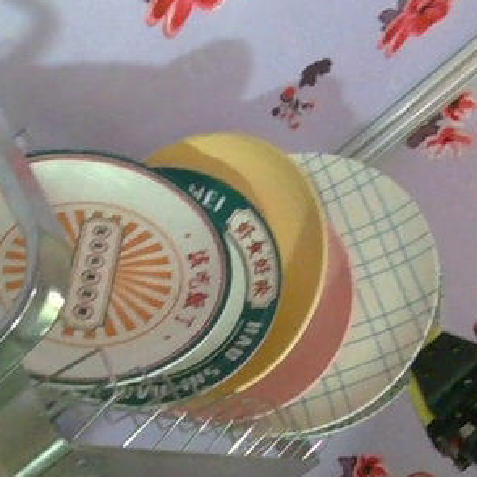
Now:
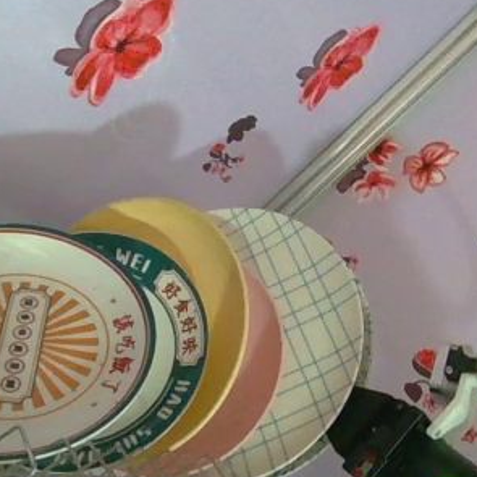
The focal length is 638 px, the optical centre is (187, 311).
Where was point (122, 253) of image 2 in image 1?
[195, 189]
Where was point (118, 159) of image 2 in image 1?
[188, 96]
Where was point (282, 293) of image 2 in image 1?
[353, 242]
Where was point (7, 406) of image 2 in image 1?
[79, 333]
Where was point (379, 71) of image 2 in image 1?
[464, 20]
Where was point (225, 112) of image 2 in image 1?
[300, 53]
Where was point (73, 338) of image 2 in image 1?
[146, 270]
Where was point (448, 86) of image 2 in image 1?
out of view
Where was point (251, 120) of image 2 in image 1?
[326, 64]
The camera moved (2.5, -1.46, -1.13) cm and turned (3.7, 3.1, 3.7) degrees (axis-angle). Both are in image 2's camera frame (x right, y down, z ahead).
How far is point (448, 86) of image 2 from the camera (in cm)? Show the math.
Same point in image 1: out of view, so can't triangulate
Depth by eye ≈ 81.6 cm
